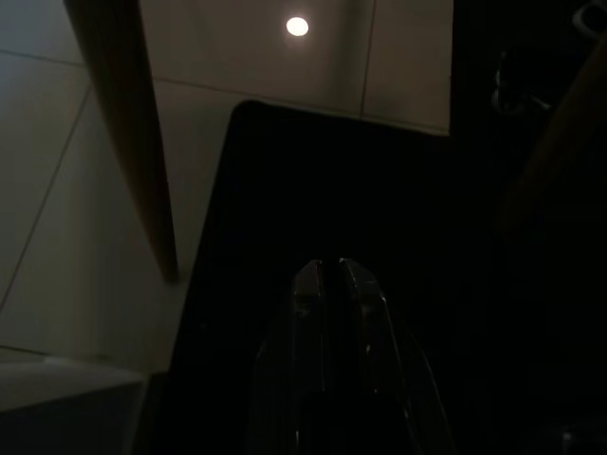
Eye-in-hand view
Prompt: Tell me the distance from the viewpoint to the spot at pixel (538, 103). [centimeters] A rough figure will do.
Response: The estimated depth of the spot at pixel (538, 103) from the camera is 77 cm.

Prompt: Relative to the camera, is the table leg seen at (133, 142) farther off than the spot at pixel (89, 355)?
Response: no

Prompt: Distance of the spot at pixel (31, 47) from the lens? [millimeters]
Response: The spot at pixel (31, 47) sits 825 mm from the camera.

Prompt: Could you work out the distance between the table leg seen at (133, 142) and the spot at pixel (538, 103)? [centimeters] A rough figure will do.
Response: The Euclidean distance from the table leg seen at (133, 142) to the spot at pixel (538, 103) measures 78 cm.

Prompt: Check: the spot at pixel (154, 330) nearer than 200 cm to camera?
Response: yes

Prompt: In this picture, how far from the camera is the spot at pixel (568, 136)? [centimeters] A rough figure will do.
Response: The estimated depth of the spot at pixel (568, 136) from the camera is 49 cm.

